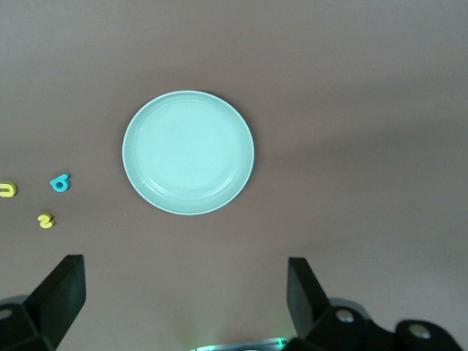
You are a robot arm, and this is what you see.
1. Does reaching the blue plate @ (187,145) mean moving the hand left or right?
left
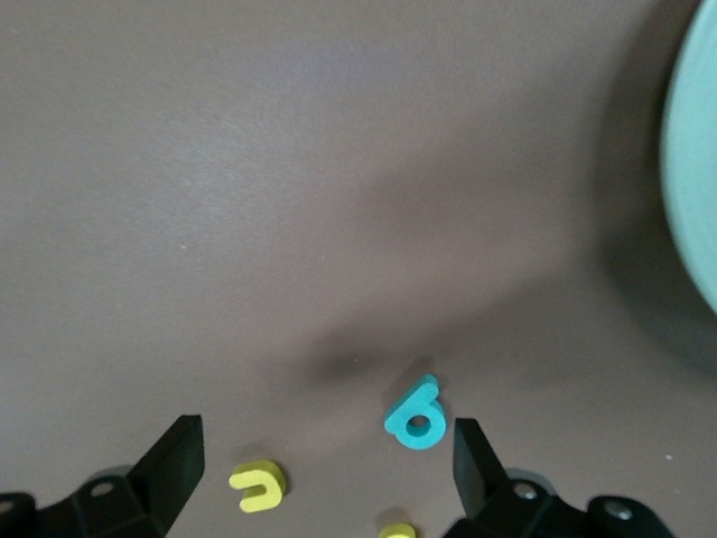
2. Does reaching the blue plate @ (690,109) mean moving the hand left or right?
right
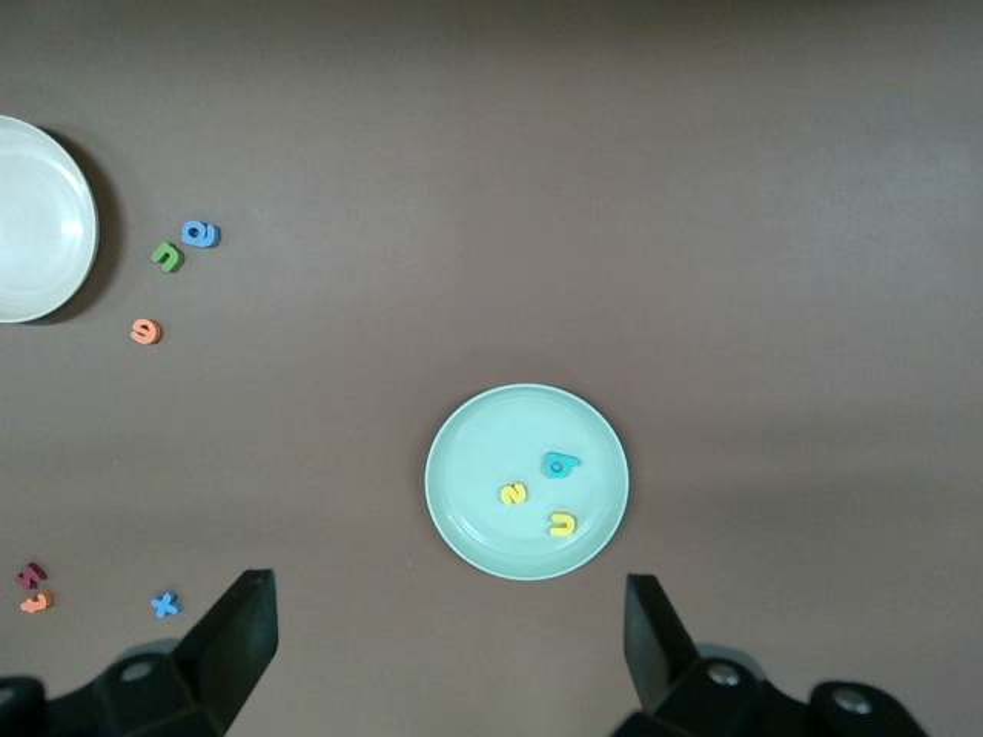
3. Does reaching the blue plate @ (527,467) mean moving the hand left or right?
right
